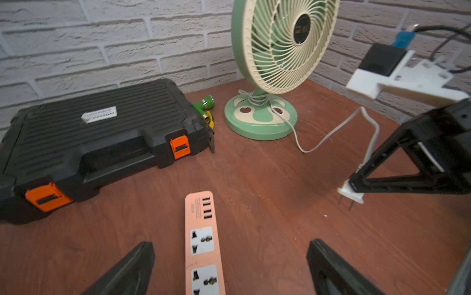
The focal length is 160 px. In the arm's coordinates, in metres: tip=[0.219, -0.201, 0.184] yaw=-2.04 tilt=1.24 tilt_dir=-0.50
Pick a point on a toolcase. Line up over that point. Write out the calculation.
Toolcase: at (62, 156)
Where the gripper would land: (225, 284)
Error right in the image ≈ -0.273 m
Error up in the image ≈ 0.153 m
Image right, in the arm's axes = (cos(yaw), sin(yaw)) = (cos(-2.04), sin(-2.04)) = (-0.452, -0.892)
Image up, in the arm's axes = (-sin(yaw), cos(yaw)) = (0.892, -0.452)
Move = error right × image right + error up × image up = -0.273 × (-0.452, -0.892) + 0.153 × (0.892, -0.452) = (0.260, 0.174) m
New position = tip + move = (0.219, -0.201) + (0.260, 0.174) = (0.479, -0.027) m
Length of the move = √(0.260² + 0.174²) = 0.313 m
Already lined up (within 0.02 m)? 0.313 ≥ 0.02, so no
